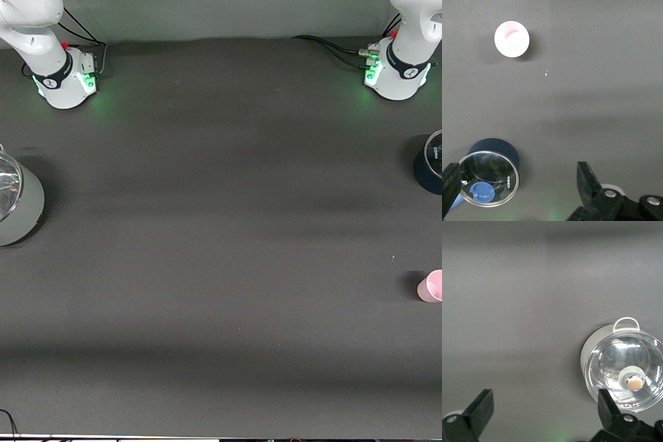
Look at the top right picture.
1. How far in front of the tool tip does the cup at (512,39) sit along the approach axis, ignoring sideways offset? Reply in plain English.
The cup at (512,39) is 32.9 cm ahead.
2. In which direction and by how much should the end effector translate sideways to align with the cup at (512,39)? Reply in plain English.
About 3.8 cm to the left, I think.
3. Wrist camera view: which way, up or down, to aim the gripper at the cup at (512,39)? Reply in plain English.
Up, in the image.
